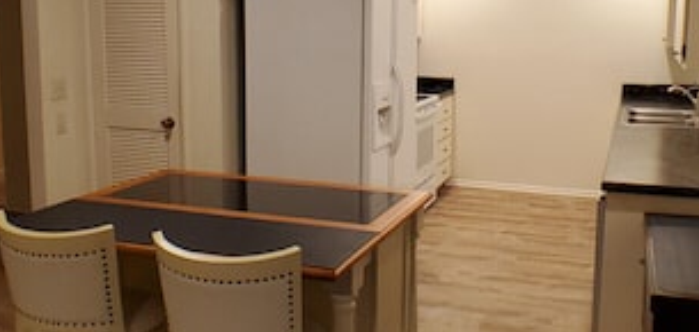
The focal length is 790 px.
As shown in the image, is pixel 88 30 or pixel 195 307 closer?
pixel 195 307

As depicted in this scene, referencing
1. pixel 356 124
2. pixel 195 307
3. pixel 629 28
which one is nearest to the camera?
pixel 195 307

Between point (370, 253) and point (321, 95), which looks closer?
point (370, 253)

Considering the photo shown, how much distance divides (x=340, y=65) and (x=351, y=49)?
0.11 meters

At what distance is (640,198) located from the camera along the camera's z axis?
121 inches

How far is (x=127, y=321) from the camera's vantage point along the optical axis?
2.38 metres

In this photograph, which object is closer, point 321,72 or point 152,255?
point 152,255

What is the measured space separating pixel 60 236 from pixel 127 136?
2.59m

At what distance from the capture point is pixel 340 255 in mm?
2233

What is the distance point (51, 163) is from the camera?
180 inches

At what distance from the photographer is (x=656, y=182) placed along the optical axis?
9.97 ft

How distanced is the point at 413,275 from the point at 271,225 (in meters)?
0.67

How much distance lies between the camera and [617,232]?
315 cm

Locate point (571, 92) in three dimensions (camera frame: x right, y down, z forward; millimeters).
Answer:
(1873, -617, 6512)

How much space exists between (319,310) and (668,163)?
1790mm

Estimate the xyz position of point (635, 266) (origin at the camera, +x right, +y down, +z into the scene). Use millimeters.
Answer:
(1159, 406, 3154)

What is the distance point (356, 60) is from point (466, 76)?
298 centimetres

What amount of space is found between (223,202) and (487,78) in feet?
14.2

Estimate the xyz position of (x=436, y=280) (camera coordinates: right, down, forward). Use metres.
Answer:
(0.51, 0.66, 4.56)

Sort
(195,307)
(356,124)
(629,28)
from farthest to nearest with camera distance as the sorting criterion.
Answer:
(629,28) → (356,124) → (195,307)

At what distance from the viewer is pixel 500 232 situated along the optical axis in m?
5.56

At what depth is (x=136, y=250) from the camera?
7.64ft

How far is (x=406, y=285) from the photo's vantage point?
9.47 feet
